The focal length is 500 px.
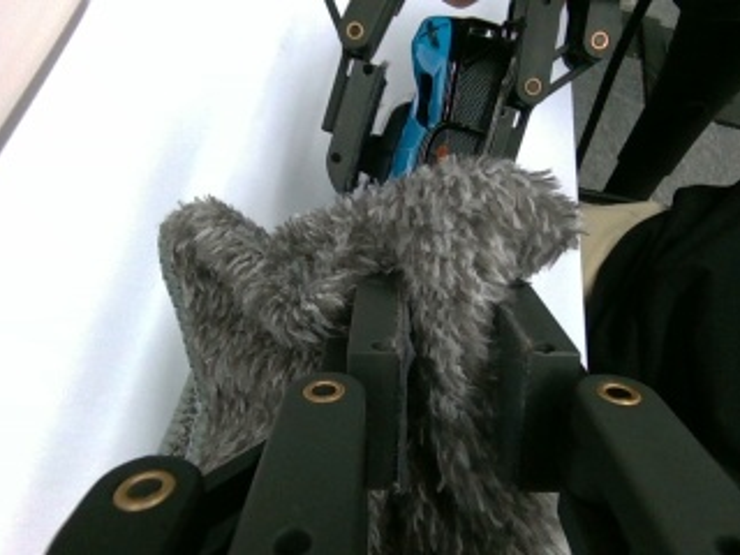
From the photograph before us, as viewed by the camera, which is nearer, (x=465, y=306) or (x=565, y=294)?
(x=465, y=306)

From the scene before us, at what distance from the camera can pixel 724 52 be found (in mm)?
374

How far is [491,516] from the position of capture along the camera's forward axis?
7.6cm

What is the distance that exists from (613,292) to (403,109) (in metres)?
0.259

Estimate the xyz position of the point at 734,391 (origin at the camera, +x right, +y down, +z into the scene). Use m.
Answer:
(0.204, 0.064, 0.269)

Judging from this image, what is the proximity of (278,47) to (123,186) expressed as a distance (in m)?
0.116

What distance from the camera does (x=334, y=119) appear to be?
15.6 centimetres

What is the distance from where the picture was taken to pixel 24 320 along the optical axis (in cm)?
21.2

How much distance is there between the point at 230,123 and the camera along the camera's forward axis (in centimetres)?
26.1

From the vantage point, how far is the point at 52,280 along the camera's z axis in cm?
22.0

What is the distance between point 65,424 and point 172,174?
11.8 centimetres

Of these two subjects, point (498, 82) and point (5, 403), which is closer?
point (498, 82)

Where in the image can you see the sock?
[426,232]

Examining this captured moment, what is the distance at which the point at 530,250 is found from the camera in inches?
3.38

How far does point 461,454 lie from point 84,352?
0.185 meters

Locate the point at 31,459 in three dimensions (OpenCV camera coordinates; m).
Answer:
(-0.126, 0.068, 0.193)

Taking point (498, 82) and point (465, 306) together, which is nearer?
point (465, 306)

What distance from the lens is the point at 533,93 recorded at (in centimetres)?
14.4
